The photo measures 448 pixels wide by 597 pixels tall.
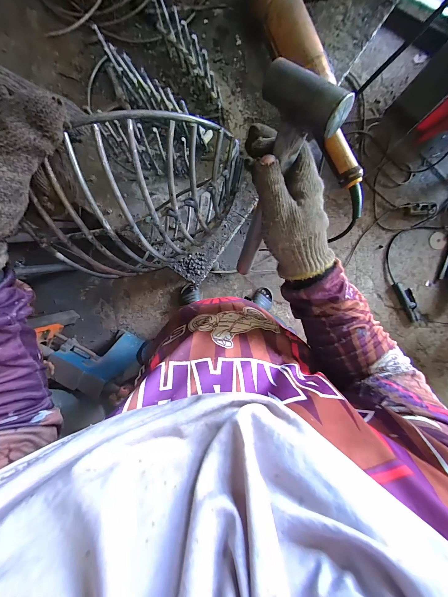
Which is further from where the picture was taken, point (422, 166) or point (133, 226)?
point (422, 166)

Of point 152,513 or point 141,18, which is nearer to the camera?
point 152,513

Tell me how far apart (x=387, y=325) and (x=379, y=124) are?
1.015 m

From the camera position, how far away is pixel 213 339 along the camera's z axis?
31.0 cm

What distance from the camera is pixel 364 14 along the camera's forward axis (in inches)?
15.51

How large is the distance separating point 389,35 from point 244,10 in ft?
4.221

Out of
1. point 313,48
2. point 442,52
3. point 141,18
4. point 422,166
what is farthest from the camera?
point 422,166

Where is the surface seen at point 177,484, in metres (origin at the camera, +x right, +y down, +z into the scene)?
(-0.032, 0.127, 0.168)

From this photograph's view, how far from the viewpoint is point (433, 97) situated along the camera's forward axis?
105.7 cm

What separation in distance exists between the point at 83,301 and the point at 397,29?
1992 mm

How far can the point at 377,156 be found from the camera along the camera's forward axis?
121.3cm

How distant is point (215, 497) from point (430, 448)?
0.182 meters

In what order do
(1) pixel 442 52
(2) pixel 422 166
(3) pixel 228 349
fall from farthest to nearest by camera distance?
1. (2) pixel 422 166
2. (1) pixel 442 52
3. (3) pixel 228 349

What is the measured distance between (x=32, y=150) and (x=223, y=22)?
0.453 m

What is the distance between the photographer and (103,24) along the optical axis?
401mm

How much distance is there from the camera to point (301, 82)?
0.191 m

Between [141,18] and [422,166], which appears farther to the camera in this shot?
[422,166]

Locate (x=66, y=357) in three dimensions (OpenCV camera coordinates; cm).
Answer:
(-61.0, 22.8, 94.8)

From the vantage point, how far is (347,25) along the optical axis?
397 mm

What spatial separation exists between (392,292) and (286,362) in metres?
1.254

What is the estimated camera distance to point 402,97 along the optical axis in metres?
1.129

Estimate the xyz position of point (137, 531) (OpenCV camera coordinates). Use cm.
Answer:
(-5.1, 13.8, 14.5)

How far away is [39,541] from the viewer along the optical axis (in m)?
0.140
